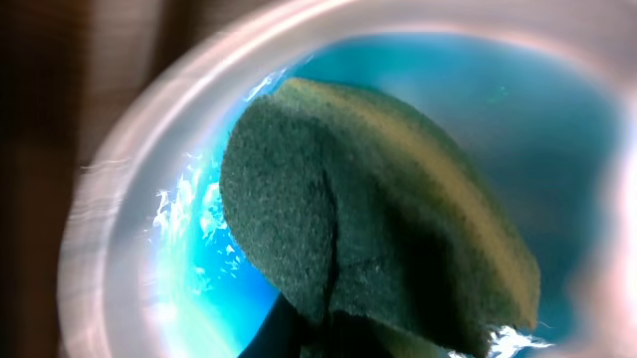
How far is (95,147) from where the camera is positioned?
9.1cm

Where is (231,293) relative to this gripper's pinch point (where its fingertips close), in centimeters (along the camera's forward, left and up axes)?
(0.9, 2.8, -0.3)

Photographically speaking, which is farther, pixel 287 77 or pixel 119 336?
pixel 119 336

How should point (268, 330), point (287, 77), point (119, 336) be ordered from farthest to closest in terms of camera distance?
point (119, 336) → point (287, 77) → point (268, 330)

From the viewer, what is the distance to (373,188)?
77mm

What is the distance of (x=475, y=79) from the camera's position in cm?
8.6

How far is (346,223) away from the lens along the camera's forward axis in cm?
7.8

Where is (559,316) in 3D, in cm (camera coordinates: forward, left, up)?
(11.0, -8.3, -4.7)

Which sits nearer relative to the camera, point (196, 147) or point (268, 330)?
point (268, 330)

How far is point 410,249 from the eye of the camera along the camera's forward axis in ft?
0.249

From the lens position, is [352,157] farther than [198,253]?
No

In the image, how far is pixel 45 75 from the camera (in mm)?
84

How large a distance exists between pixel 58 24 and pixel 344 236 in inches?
3.50

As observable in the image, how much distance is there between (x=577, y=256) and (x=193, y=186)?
122 millimetres

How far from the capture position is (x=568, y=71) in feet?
0.278

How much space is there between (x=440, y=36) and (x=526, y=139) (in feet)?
0.128

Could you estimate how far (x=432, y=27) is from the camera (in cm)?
8.1

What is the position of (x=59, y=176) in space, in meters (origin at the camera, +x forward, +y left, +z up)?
(0.093, 0.076, 0.001)

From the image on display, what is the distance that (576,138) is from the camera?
91 millimetres

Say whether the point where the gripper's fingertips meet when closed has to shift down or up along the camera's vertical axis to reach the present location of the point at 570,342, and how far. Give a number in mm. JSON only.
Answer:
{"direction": "down", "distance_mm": 24}

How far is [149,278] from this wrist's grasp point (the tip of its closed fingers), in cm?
5.4

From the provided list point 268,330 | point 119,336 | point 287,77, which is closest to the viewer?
point 268,330

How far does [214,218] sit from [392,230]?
5.4 cm

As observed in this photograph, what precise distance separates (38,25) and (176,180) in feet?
0.165

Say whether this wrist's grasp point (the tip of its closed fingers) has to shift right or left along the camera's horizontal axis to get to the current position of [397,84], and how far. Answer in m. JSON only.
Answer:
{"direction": "right", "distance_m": 0.022}

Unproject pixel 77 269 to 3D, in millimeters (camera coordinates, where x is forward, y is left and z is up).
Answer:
(103, 78, -29)

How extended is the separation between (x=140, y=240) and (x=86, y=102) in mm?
42
